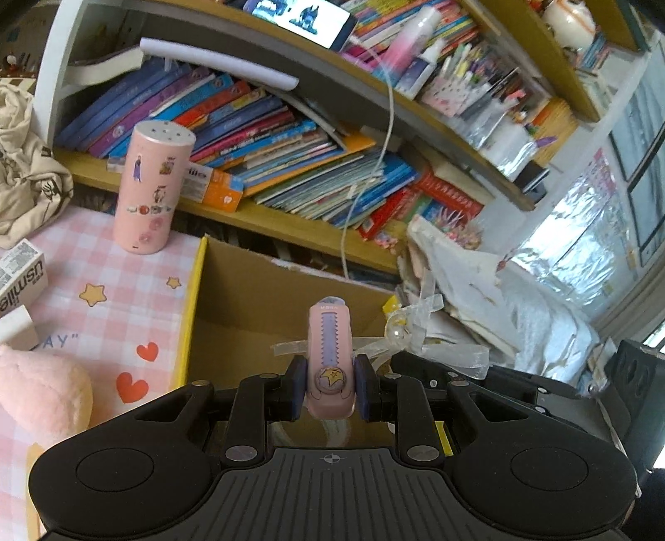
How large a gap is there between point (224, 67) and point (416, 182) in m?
0.441

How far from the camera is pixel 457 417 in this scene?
0.080 m

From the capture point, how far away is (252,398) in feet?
0.277

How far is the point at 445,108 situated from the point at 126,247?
0.516m

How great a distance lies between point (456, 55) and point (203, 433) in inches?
23.01

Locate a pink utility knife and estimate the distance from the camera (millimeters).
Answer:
(330, 354), 133 millimeters

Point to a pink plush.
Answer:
(42,395)

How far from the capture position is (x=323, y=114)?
0.462m

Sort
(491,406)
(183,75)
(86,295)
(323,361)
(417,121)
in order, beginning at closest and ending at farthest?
1. (491,406)
2. (323,361)
3. (86,295)
4. (183,75)
5. (417,121)

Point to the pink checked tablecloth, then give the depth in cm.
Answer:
(104, 266), 31.6 cm

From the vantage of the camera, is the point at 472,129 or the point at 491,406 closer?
the point at 491,406

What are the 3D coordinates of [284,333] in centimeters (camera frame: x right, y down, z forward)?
(-6.4, 6.0, 39.7)

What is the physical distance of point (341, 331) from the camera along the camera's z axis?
0.459 ft

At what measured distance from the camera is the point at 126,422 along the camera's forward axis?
6.1 centimetres

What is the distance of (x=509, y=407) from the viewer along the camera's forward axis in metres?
0.075

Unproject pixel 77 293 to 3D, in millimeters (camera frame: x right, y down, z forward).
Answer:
(-297, 7, 271)

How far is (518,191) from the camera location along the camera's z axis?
556 mm

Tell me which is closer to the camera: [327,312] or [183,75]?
[327,312]

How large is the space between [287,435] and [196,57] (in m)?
0.447

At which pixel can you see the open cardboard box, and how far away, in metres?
(249,300), 0.343 metres

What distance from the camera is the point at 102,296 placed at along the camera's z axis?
0.291 metres

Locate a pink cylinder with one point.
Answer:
(152, 183)
